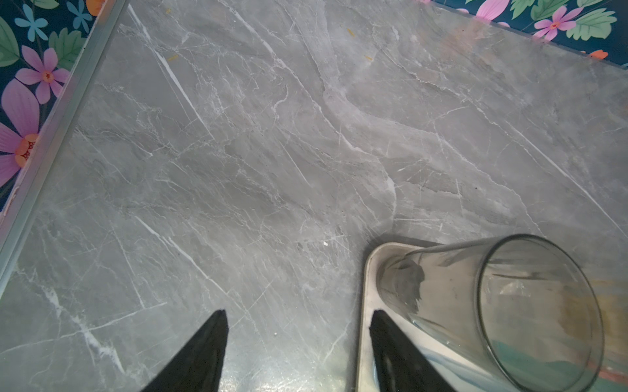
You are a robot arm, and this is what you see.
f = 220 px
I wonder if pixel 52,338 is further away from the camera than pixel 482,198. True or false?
False.
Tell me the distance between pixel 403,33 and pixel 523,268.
My estimate is 0.347 m.
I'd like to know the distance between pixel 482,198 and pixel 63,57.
roughly 0.600 m
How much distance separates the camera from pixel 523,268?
Close to 0.157 m.
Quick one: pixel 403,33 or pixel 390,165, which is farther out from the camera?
Pixel 403,33 is further away.
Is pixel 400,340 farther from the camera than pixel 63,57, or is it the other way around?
Pixel 63,57 sits farther back.
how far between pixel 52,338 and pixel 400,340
Around 0.302 m.
